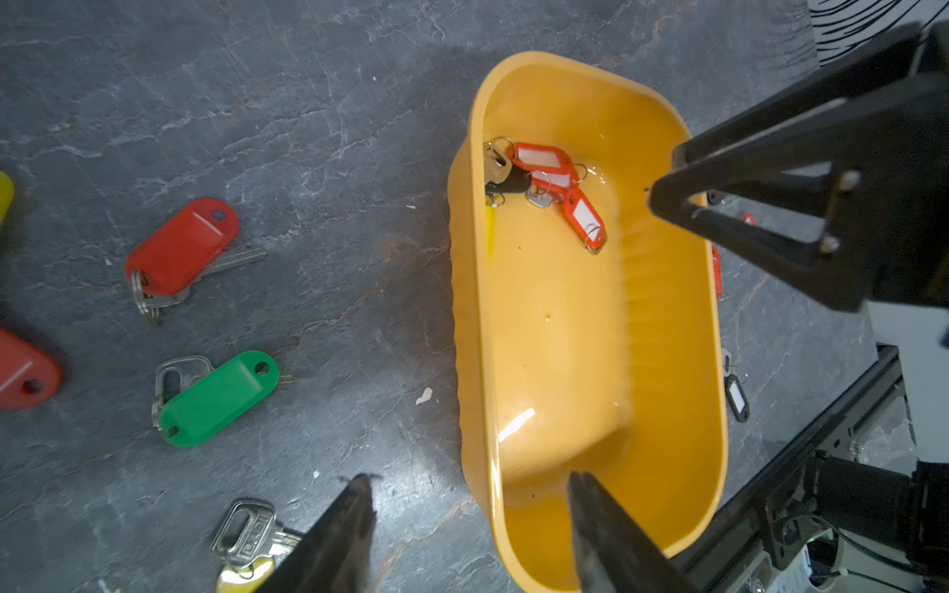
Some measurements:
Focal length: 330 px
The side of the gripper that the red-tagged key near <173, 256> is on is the left.
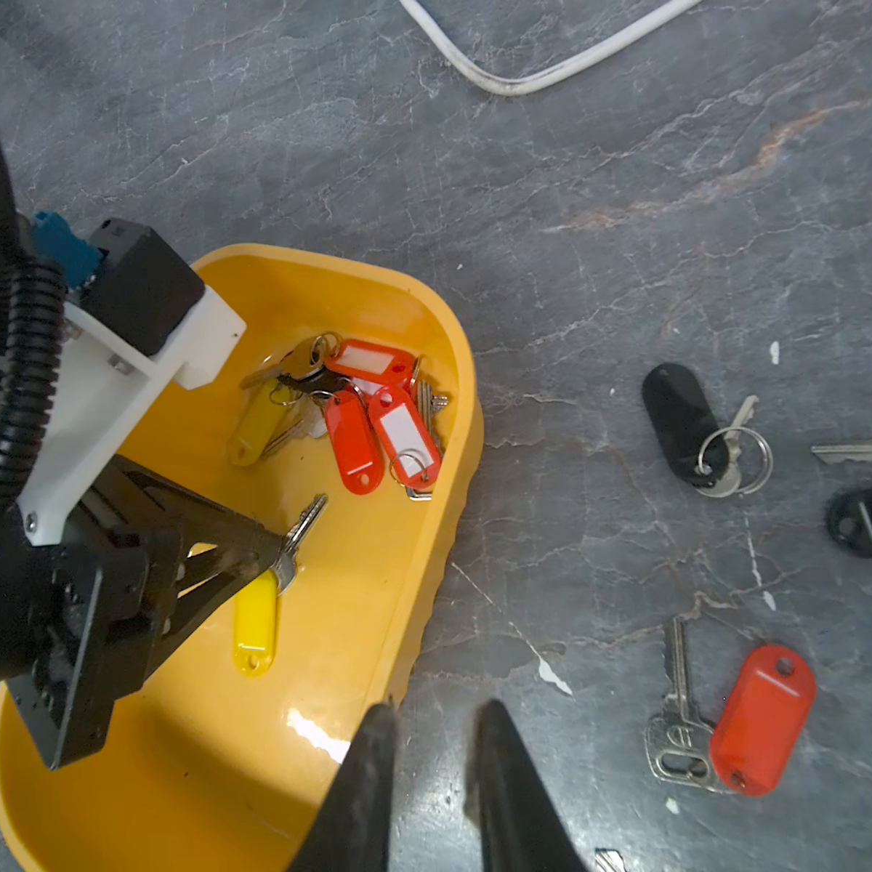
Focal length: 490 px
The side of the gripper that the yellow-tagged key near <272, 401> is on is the left.
